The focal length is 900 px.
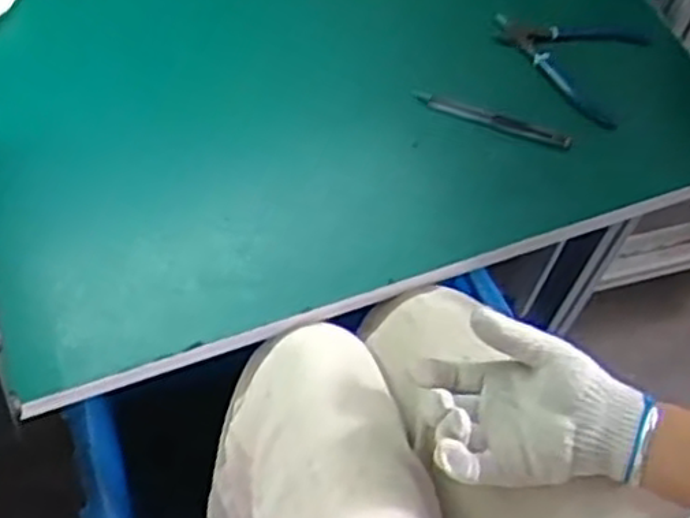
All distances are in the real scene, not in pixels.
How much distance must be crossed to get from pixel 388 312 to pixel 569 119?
245 mm

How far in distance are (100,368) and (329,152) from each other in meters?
0.584

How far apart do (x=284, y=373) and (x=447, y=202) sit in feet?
0.708

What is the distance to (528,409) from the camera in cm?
62.3

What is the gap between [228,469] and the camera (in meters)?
0.692

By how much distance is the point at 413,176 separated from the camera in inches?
30.95

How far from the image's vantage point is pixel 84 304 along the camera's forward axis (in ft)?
2.211

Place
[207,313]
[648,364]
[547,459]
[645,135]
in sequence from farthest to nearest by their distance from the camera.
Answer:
[648,364] → [645,135] → [207,313] → [547,459]

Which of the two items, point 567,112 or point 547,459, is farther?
point 567,112

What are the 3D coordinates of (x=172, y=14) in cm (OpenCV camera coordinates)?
(-20.4, -29.0, 106.3)

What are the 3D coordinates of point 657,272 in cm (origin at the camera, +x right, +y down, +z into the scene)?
(49.7, 2.2, 143.6)

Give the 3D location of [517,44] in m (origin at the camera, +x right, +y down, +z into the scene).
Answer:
(0.160, -0.199, 0.837)

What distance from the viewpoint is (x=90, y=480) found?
1018 millimetres

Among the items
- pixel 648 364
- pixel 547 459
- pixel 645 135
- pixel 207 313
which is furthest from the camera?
pixel 648 364

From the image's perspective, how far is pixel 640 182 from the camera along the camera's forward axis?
777 millimetres

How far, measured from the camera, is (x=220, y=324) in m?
0.672

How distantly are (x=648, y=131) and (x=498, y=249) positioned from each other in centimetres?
19.2

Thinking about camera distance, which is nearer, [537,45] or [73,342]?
[73,342]

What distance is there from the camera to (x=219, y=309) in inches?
26.84

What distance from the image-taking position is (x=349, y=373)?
0.668 metres

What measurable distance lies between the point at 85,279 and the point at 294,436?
206 mm

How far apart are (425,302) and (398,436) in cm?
11.1
